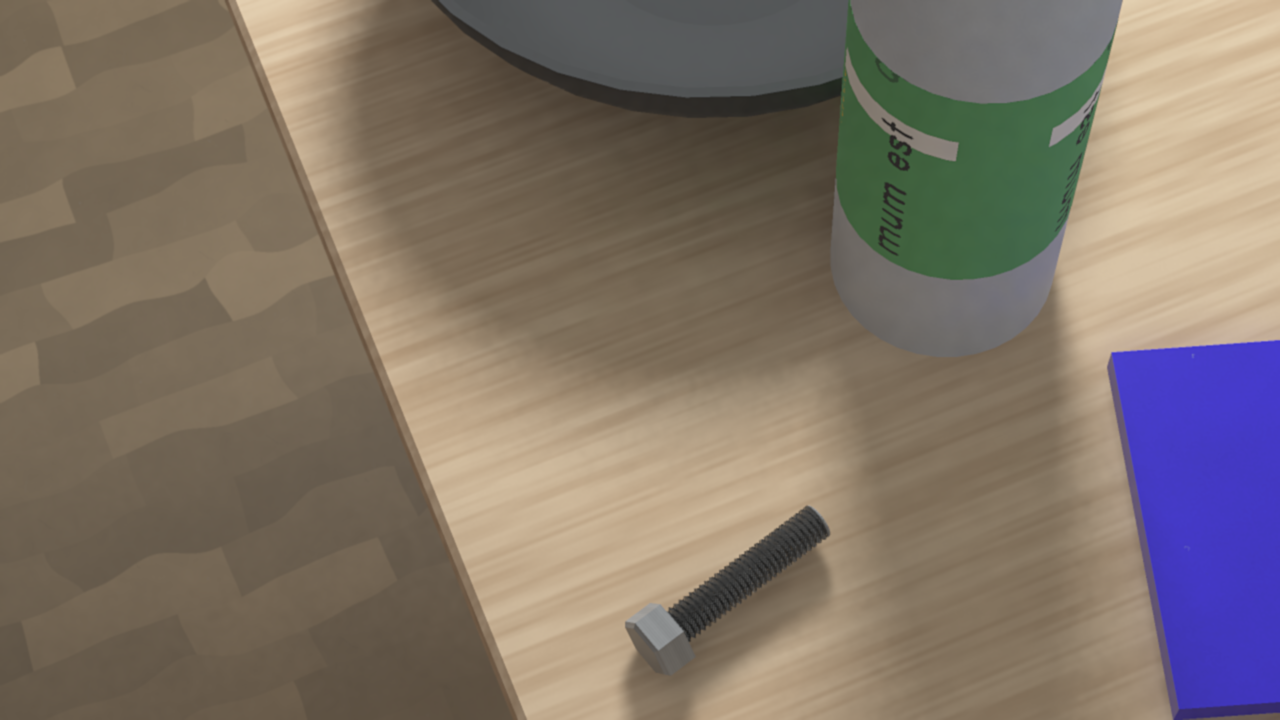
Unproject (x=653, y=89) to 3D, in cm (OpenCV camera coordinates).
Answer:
(0.3, -6.9, 55.8)

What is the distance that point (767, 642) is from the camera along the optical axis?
1.770ft

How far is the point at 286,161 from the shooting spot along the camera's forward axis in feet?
5.587

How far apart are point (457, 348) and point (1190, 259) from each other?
7.79 inches

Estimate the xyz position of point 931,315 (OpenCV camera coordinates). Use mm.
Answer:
(74, -11, 558)

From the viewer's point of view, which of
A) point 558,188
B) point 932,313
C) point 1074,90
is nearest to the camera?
point 1074,90

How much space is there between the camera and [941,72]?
0.469 m

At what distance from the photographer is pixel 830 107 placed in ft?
2.018

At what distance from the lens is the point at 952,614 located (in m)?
0.541

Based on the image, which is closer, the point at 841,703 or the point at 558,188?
the point at 841,703

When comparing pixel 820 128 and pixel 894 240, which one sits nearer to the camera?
pixel 894 240

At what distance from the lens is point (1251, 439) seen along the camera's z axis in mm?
552

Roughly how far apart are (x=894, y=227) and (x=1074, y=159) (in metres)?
0.046

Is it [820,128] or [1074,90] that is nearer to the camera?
[1074,90]

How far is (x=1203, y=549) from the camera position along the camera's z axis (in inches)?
21.19

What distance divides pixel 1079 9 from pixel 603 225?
0.180 metres

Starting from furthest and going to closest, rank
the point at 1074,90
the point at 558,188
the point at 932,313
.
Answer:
the point at 558,188 → the point at 932,313 → the point at 1074,90

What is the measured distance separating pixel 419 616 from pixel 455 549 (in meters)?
0.976

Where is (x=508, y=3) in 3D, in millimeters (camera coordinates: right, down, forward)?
(-37, -101, 619)

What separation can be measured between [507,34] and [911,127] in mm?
154

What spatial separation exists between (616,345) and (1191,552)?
157 mm

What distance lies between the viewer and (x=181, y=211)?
168.5 cm

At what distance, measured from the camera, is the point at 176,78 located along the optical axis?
1.745 metres
